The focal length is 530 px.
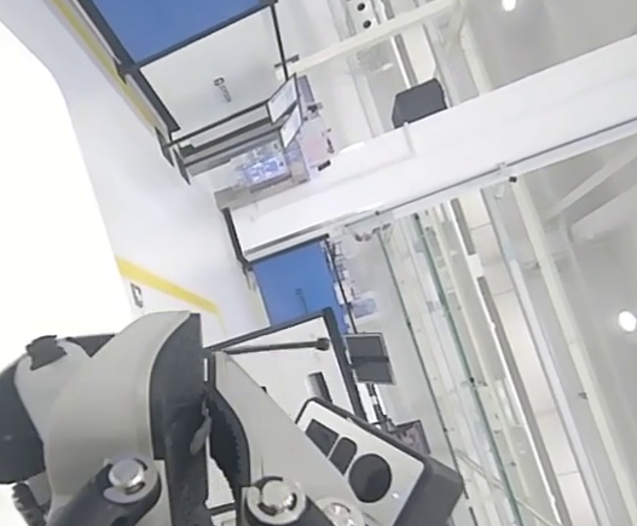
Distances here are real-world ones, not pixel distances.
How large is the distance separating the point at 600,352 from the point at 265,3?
342.5 cm

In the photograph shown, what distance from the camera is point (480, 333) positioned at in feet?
15.981

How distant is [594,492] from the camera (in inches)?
176.74

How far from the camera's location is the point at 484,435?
16.143 ft

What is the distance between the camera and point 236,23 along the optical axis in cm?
283.3

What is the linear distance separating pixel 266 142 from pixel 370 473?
11.481 ft

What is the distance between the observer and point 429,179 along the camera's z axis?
327.8 centimetres

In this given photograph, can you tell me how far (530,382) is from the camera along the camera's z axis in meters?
4.818

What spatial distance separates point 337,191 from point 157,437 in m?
3.393

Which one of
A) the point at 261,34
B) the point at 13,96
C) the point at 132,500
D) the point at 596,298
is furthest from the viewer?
the point at 596,298

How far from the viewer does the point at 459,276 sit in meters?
4.880

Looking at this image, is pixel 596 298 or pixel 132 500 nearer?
pixel 132 500

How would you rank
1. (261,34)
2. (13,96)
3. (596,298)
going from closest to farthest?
(13,96) < (261,34) < (596,298)

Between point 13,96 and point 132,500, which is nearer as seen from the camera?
point 132,500

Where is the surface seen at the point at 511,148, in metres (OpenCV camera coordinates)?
(0.903, -0.544, 3.105)

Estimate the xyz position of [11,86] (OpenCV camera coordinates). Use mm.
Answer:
(-295, -169, 480)

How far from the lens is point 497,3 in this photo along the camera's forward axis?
437.2 cm

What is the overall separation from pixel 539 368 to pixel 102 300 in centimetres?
474.4

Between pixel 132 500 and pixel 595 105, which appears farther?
pixel 595 105

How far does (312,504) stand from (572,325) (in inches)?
187.61

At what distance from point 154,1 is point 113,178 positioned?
2.703 feet

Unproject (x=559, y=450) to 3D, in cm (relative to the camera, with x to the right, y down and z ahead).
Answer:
(184.9, 155.9, 478.7)

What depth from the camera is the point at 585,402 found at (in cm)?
450.4
